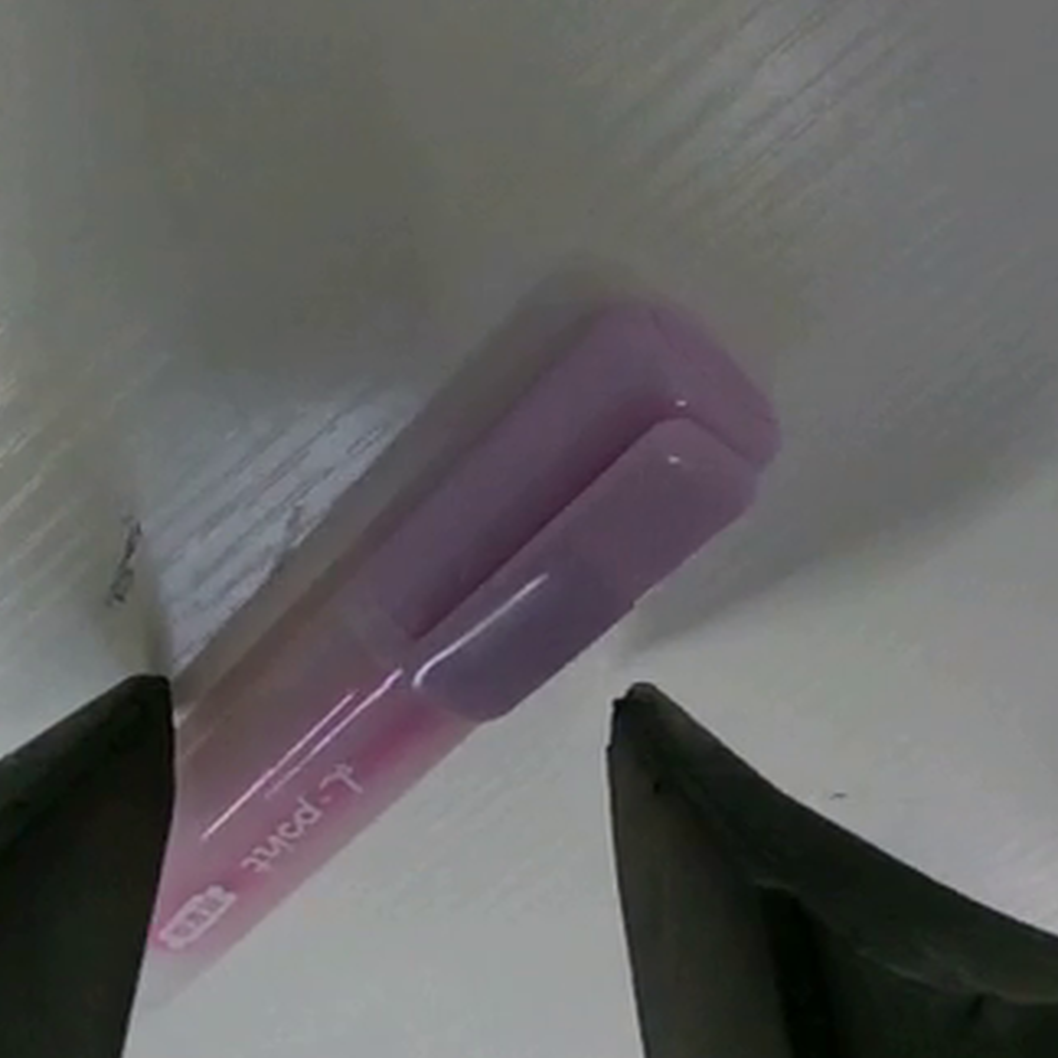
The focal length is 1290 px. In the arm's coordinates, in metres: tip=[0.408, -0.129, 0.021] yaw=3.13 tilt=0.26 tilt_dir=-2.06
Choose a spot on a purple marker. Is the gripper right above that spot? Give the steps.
Purple marker: pixel (458, 625)
Going straight down, the gripper lands at: (386, 713)
Error right in the picture ≈ 0.007 m
Error up in the picture ≈ 0.022 m
Picture right, in the arm's axes = (cos(yaw), sin(yaw)) = (cos(3.13), sin(3.13)) = (-1.000, 0.012)
Picture up, in the arm's axes = (-sin(yaw), cos(yaw)) = (-0.012, -1.000)
Move = error right * picture right + error up * picture up = 0.007 * (-1.000, 0.012) + 0.022 * (-0.012, -1.000) = (-0.007, -0.022) m
Goal = tip + move = (0.408, -0.129) + (-0.007, -0.022) = (0.401, -0.151) m
Length of the move = sqrt((-0.007)^2 + (-0.022)^2) = 0.023 m
Lined up (within 0.02 m)? 0.023 >= 0.02, so no
